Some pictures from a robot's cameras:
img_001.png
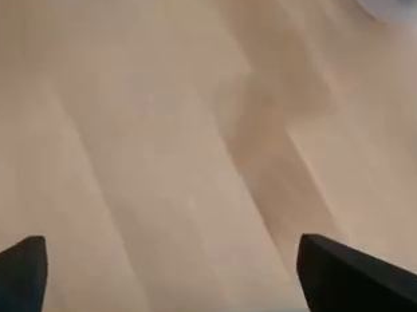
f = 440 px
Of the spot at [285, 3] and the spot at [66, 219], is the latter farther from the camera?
No
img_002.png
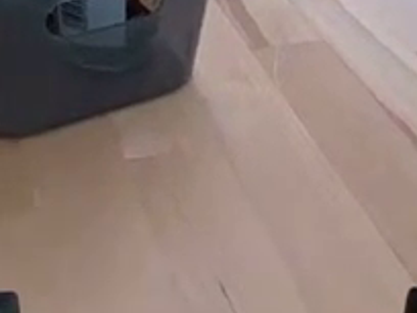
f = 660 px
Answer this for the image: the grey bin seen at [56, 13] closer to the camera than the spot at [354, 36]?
Yes
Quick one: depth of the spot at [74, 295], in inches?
About 9.9 in
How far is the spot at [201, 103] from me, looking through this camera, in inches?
About 14.1 in
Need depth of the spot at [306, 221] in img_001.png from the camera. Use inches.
About 12.3 in
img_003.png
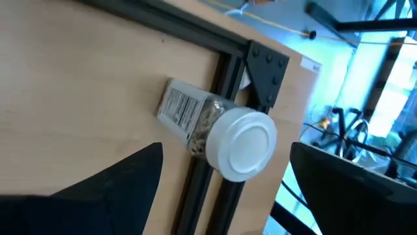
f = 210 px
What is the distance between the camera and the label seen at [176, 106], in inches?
About 7.1 in
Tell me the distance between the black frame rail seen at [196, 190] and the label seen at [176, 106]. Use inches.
About 4.5 in
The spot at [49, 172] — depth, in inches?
About 6.9 in
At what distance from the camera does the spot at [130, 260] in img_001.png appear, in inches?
About 10.8 in
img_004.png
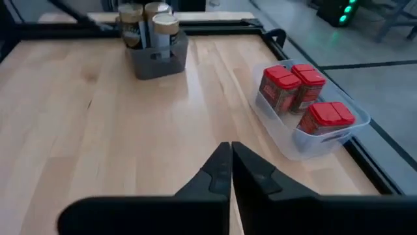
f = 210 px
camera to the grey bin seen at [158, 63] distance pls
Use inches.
About 19.2 in
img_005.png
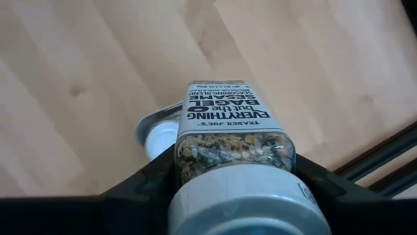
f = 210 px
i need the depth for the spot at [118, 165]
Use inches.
About 12.5 in
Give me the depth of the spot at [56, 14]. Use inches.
About 11.4 in
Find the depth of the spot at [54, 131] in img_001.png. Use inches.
About 11.4 in
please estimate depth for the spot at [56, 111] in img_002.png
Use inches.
About 12.9 in
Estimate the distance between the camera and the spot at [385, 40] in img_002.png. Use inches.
About 16.6 in
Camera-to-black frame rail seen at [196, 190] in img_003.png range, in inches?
About 9.7 in
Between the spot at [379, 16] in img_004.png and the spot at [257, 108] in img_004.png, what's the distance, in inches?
About 147.2 in
